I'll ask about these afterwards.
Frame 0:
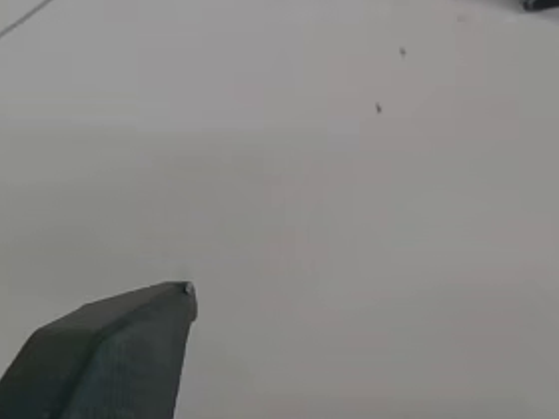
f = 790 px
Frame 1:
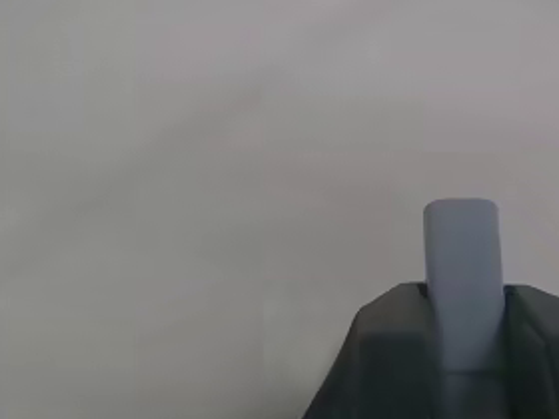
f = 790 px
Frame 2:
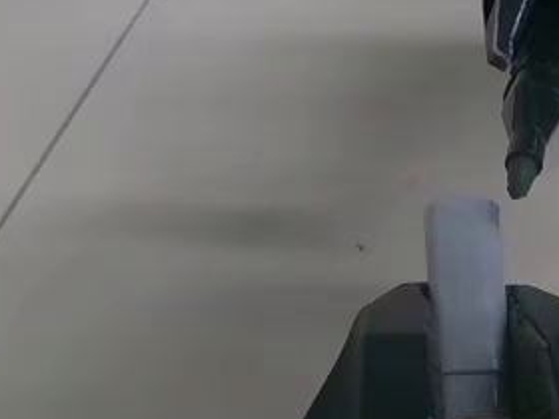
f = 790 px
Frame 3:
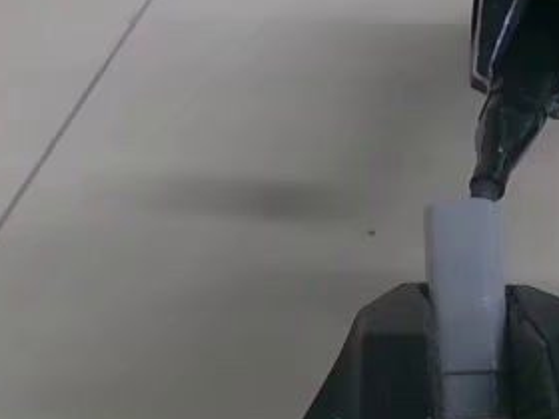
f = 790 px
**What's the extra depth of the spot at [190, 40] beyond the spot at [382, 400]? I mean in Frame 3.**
22.8 cm

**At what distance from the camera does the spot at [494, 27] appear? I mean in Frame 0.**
25.0 cm

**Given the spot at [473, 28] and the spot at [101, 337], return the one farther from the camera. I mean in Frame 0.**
The spot at [473, 28]

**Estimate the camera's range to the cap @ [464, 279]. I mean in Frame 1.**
9.0 cm

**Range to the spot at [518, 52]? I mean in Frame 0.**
24.0 cm

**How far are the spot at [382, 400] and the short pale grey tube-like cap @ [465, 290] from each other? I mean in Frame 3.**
2.5 cm

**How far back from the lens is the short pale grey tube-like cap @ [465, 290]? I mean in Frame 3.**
9.1 cm

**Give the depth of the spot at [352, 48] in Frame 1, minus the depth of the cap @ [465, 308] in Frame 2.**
12.9 cm

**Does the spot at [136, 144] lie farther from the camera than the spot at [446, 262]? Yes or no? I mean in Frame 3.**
Yes

